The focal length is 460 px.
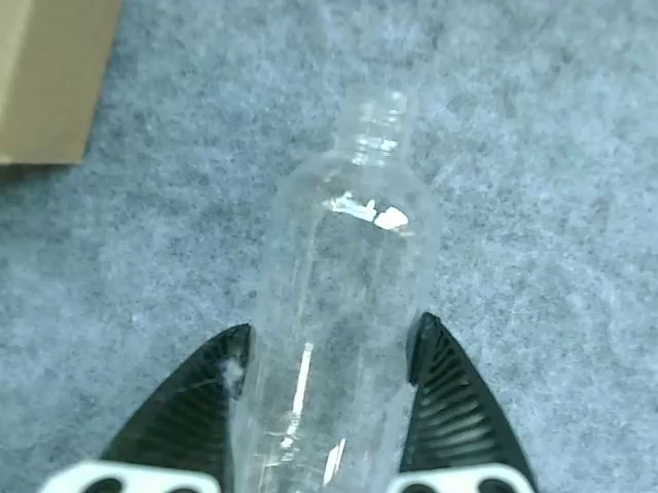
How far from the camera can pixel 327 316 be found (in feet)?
0.419

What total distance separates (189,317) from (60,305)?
1.37 inches

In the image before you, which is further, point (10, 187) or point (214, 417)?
point (10, 187)

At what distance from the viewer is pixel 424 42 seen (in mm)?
125

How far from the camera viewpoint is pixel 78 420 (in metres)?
0.133

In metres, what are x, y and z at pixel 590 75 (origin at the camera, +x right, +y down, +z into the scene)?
(0.070, -0.048, 0.130)

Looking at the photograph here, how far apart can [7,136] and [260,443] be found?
99 mm

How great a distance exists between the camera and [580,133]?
13.3cm

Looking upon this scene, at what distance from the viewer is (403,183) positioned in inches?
4.99

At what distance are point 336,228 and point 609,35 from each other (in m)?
0.093

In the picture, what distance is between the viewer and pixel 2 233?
124 millimetres

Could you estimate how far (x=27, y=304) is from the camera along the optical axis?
12.7 centimetres

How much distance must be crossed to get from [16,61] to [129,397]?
9.3 cm

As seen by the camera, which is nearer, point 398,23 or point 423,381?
point 423,381

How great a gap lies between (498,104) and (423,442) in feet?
0.301

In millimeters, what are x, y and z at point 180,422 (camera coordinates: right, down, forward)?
(-29, 32, 86)

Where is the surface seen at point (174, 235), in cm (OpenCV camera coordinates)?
(-4.5, -0.3, 12.7)

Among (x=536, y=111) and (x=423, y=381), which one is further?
(x=536, y=111)

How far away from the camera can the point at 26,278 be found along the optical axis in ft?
0.414

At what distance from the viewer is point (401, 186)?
12.6 cm

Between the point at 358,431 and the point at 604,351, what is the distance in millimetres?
80
